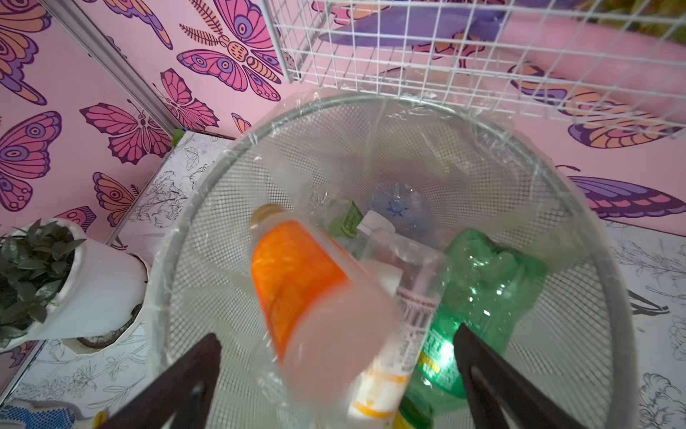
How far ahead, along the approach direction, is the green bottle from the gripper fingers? Around 0.058 m
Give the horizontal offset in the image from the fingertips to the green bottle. 0.102 m to the right
